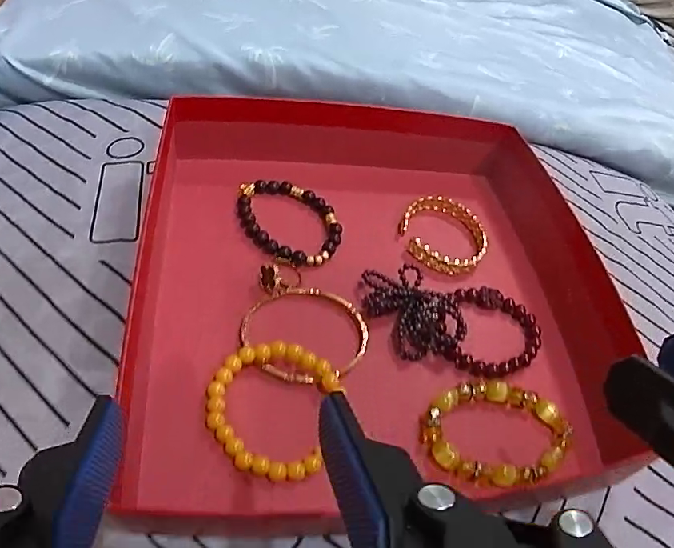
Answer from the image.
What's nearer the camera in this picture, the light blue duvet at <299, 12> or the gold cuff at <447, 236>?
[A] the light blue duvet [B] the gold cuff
B
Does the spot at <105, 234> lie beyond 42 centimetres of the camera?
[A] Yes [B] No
B
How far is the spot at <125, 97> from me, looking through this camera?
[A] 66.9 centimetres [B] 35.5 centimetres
B
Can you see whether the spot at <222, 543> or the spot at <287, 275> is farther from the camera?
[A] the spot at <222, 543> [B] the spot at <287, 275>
B
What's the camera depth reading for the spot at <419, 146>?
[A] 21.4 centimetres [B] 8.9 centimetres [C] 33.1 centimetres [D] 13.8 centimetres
C
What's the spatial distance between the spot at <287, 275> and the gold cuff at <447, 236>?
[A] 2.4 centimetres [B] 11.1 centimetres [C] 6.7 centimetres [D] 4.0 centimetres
B
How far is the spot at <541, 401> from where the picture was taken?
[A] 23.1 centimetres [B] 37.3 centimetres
A
